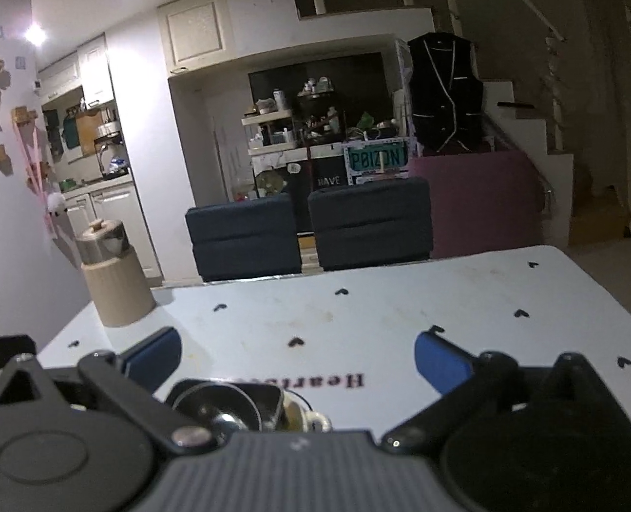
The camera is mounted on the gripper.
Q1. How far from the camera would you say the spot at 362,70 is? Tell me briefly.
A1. That's 2.31 m.

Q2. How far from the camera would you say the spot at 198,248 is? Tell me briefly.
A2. That's 1.27 m.

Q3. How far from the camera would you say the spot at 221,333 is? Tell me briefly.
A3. That's 0.67 m.

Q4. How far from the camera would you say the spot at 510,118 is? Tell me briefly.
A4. That's 1.92 m.

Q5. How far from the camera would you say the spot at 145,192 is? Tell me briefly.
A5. That's 2.40 m.

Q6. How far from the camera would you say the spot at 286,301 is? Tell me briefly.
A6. That's 0.74 m.

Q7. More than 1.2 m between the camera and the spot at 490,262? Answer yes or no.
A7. No

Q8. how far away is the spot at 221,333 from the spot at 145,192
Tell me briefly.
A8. Around 2.11 m, point to point.

